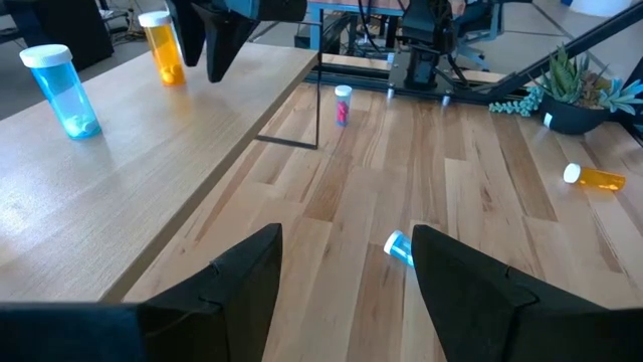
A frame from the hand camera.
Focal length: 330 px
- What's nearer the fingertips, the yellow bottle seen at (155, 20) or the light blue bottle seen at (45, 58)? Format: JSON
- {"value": "light blue bottle"}
